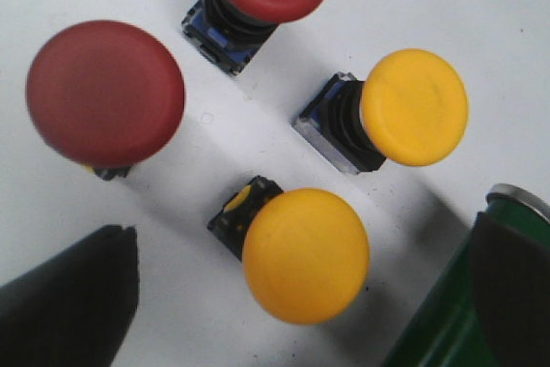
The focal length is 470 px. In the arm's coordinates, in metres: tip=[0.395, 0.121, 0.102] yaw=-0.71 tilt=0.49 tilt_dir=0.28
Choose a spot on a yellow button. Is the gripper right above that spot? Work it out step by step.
Yellow button: at (306, 250)
Where the gripper would land: (283, 267)
Error right in the image ≈ 0.007 m
Error up in the image ≈ 0.004 m
Image right, in the arm's axes = (cos(yaw), sin(yaw)) = (cos(-0.71), sin(-0.71)) = (0.758, -0.652)
Image up, in the arm's axes = (-sin(yaw), cos(yaw)) = (0.652, 0.758)
Move = error right × image right + error up × image up = 0.007 × (0.758, -0.652) + 0.004 × (0.652, 0.758) = (0.008, -0.002) m
New position = tip + move = (0.395, 0.121) + (0.008, -0.002) = (0.403, 0.119) m
Length of the move = √(0.008² + (-0.002)²) = 0.008 m
Lined up (within 0.02 m)? 0.008 < 0.02, so yes
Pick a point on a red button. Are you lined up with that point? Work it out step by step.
Red button: at (106, 86)
Where the gripper would land: (283, 267)
Error right in the image ≈ -0.048 m
Error up in the image ≈ 0.047 m
Image right, in the arm's axes = (cos(yaw), sin(yaw)) = (cos(-0.71), sin(-0.71)) = (0.758, -0.652)
Image up, in the arm's axes = (-sin(yaw), cos(yaw)) = (0.652, 0.758)
Move = error right × image right + error up × image up = -0.048 × (0.758, -0.652) + 0.047 × (0.652, 0.758) = (-0.006, 0.067) m
New position = tip + move = (0.395, 0.121) + (-0.006, 0.067) = (0.389, 0.188) m
Length of the move = √((-0.006)² + 0.067²) = 0.067 m
Lined up (within 0.02 m)? 0.067 ≥ 0.02, so no
